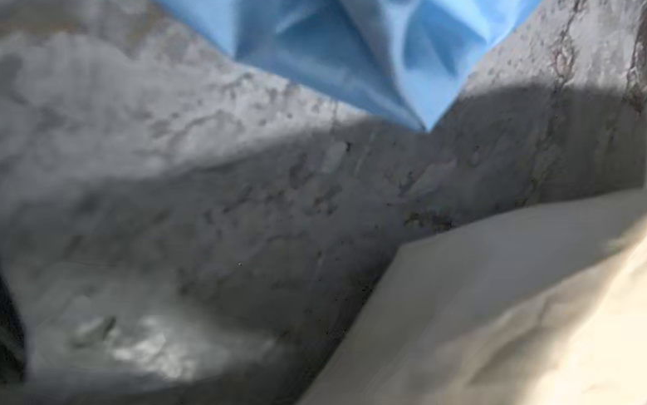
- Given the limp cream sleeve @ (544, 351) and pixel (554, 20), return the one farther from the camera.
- Checking the limp cream sleeve @ (544, 351) against pixel (554, 20), the farther from the camera turns out to be pixel (554, 20).
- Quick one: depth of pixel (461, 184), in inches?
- Pixel (461, 184) has a depth from the camera of 4.5 inches.
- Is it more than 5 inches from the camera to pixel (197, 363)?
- No
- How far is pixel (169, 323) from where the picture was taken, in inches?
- Seen from the camera, pixel (169, 323) lies at a depth of 3.2 inches.
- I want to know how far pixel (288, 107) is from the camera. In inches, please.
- From the viewpoint of this photo, pixel (288, 107) is 3.4 inches away.
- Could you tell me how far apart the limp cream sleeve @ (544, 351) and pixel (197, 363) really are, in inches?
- The straight-line distance between the limp cream sleeve @ (544, 351) and pixel (197, 363) is 2.1 inches.
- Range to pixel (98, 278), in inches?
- Pixel (98, 278) appears at a camera distance of 2.9 inches.
